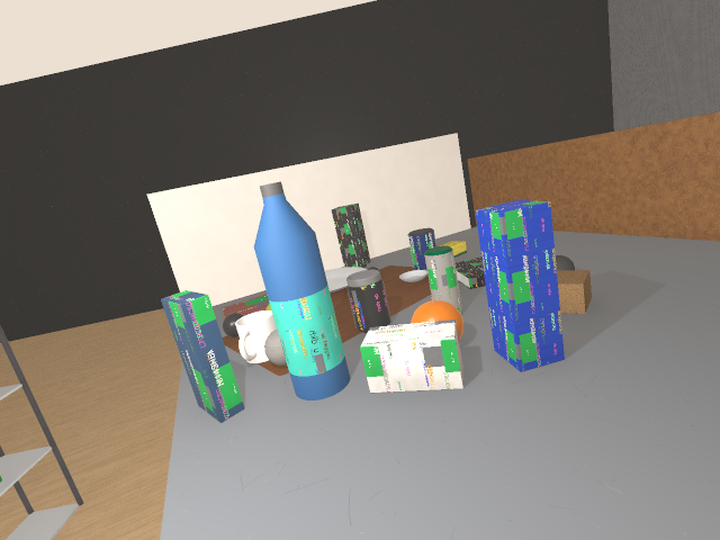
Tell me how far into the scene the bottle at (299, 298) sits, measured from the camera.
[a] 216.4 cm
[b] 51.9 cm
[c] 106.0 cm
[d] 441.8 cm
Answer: b
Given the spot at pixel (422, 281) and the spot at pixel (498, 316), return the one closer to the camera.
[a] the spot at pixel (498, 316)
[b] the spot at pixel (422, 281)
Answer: a
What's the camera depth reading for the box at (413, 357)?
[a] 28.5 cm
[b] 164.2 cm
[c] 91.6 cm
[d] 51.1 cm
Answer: d
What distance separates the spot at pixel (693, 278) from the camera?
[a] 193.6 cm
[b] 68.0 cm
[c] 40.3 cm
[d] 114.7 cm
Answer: b
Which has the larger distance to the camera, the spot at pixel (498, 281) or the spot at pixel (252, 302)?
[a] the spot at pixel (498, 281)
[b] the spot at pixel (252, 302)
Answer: b
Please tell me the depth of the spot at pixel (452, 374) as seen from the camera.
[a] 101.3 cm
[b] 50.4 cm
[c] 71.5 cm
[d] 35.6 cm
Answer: b
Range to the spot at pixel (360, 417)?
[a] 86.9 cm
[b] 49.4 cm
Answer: b
